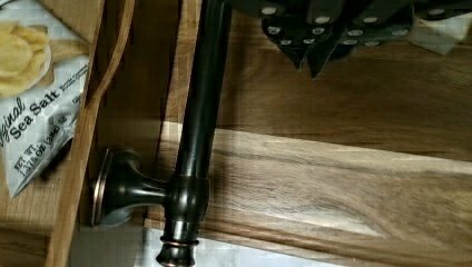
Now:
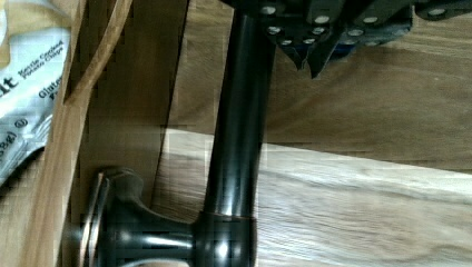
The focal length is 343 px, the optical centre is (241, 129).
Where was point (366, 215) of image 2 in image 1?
[265, 175]
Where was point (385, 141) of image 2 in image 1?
[281, 122]
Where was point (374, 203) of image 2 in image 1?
[271, 166]
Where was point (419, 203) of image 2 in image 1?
[303, 166]
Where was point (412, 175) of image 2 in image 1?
[300, 146]
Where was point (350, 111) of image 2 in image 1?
[256, 100]
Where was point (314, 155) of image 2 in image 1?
[230, 133]
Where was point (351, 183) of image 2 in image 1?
[255, 152]
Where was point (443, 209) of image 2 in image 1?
[321, 171]
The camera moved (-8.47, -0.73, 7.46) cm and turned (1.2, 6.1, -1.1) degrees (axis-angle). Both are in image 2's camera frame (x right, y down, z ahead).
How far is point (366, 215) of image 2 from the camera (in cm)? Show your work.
Match in image 1: (265, 175)
Lens distortion: small
Without the rotation = (265, 175) rotated by (-1.2, -6.1, 1.1) degrees = (227, 182)
Shift in x = 227 - 366 = -139 px
Pixels from centre = 227 - 241 = -14 px
Depth = (focal length · move right - pixels from centre · move ahead) / shift = (343 · (-8.47) - (-14) · 7.46) / (-139) = (-2905.21 - (-104.44)) / (-139) = -2800.77 / (-139) = 20.1 cm
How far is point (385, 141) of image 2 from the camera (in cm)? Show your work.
Match in image 1: (281, 122)
Lens distortion: small
Without the rotation = (281, 122) rotated by (-1.2, -6.1, 1.1) degrees = (244, 130)
Shift in x = 244 - 385 = -141 px
Pixels from centre = 244 - 241 = 3 px
Depth = (focal length · move right - pixels from centre · move ahead) / shift = (343 · (-8.47) - 3 · 7.46) / (-141) = (-2905.21 - 22.38) / (-141) = -2927.59 / (-141) = 20.8 cm
